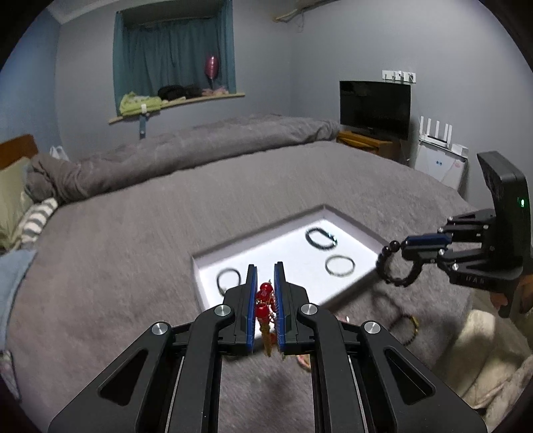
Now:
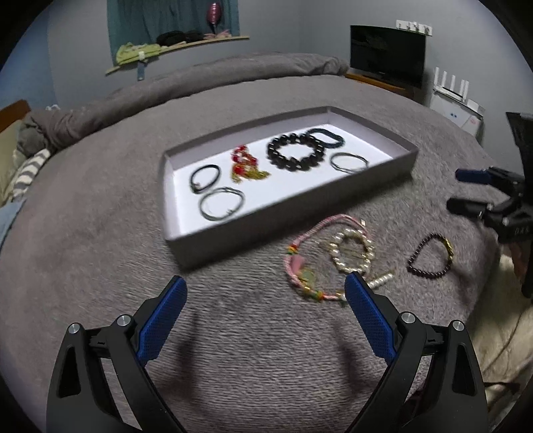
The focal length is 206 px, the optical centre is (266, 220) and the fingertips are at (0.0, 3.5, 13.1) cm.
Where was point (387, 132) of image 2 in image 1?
[371, 233]
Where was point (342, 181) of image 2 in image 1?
[333, 297]
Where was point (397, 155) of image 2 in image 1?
[380, 253]
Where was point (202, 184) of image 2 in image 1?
[227, 288]
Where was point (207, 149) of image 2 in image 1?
[226, 252]
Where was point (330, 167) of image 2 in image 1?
[325, 272]
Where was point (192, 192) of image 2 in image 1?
[221, 295]
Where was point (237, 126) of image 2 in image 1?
[249, 232]
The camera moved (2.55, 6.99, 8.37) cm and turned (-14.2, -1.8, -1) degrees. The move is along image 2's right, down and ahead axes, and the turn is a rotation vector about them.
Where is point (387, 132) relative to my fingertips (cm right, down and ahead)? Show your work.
Match in image 1: (371, 233)
Lens distortion: too large to triangulate
Depth ≈ 23.5 cm
Right of the camera ≈ 17.1 cm
Down from the camera ≈ -12.4 cm
Offset = (right, down, depth) − fingertips = (17.1, -12.4, 23.5) − (0.0, 3.5, 13.1) = (17.1, -15.9, 10.4) cm
Would the fingertips close on that exact spot? no
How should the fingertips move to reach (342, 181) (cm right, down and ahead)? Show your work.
Match in image 1: (333, 297)
Lens distortion: too large to triangulate
Depth ≈ 16.1 cm
Right of the camera ≈ 6.3 cm
Down from the camera ≈ -3.2 cm
Offset = (right, down, depth) − fingertips = (6.3, -3.2, 16.1) − (0.0, 3.5, 13.1) = (6.3, -6.7, 3.0) cm
Would the fingertips close on that exact spot? no
